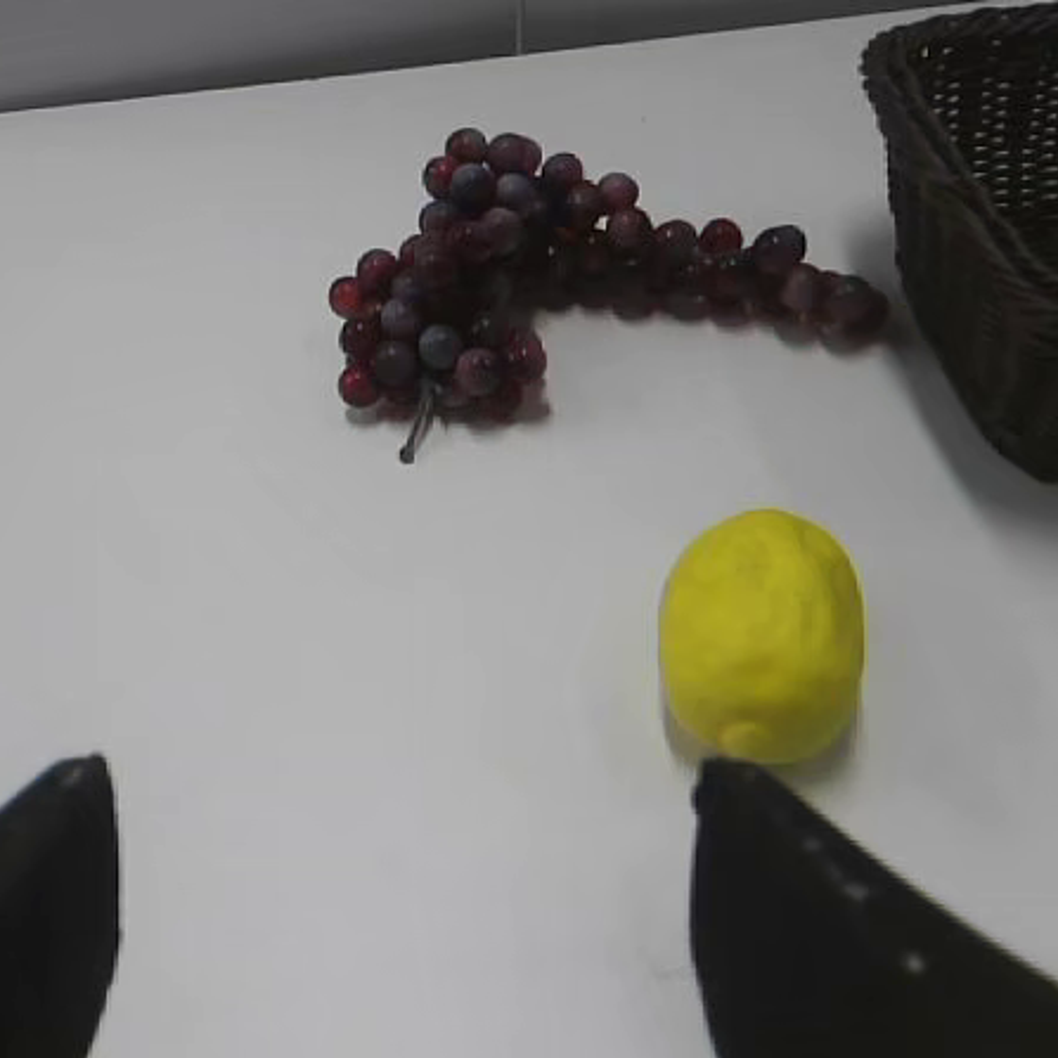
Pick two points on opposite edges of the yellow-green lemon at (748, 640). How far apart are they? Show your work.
Real size ~ 5.9 cm
Endpoints: (659, 640), (865, 640)
Size in the image = 865 - 659 = 206 px
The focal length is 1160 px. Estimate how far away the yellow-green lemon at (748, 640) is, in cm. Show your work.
Distance = focal length * real size / size in the image = 1160 * 5.9 / 206 = 33.2 cm
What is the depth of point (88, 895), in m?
0.109
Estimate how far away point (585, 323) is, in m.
0.506
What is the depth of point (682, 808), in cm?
36.3
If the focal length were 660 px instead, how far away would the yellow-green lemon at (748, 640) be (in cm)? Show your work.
Distance = focal length * real size / size in the image = 660 * 5.9 / 206 = 18.9 cm
